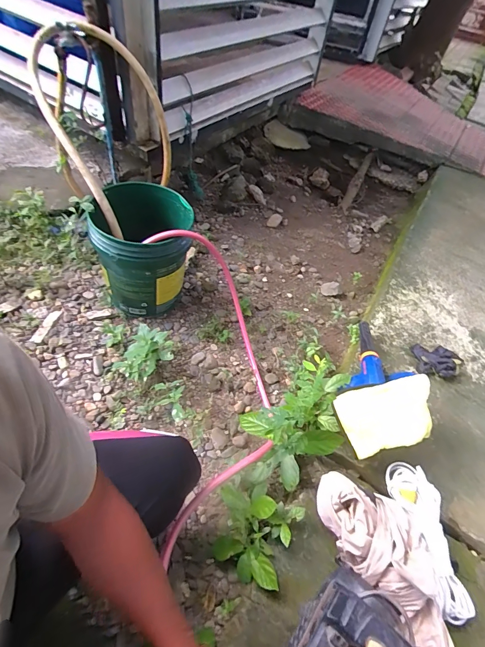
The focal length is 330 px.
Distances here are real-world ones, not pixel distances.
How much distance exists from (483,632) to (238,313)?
0.951m

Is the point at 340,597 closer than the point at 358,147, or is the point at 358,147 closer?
the point at 340,597

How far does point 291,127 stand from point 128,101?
128.2 centimetres

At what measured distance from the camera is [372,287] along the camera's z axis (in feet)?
4.579

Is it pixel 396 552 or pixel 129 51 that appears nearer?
pixel 396 552

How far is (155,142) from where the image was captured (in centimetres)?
128.1

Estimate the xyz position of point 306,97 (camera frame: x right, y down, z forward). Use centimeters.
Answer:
(41.2, -145.1, 214.6)

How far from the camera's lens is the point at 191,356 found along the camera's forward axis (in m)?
1.054

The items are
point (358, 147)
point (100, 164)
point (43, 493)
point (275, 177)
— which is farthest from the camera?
point (358, 147)

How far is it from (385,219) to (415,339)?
3.000 ft

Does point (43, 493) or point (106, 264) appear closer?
point (43, 493)

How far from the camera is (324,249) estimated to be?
154.7 cm

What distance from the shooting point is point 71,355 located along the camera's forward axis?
988 millimetres

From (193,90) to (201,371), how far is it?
3.896ft

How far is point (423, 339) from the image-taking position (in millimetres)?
1117

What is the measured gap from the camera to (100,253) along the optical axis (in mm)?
907

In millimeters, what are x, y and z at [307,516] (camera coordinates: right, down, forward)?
(147, 432, 749)

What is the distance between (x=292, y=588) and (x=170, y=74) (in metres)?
1.669

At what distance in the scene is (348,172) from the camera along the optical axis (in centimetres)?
218.0

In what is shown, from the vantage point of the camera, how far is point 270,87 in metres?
1.812

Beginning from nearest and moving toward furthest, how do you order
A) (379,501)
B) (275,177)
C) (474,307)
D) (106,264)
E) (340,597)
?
(340,597)
(379,501)
(106,264)
(474,307)
(275,177)

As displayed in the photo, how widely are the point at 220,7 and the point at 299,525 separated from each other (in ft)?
6.074

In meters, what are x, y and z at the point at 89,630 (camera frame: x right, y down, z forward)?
(-0.300, 0.602, 0.655)
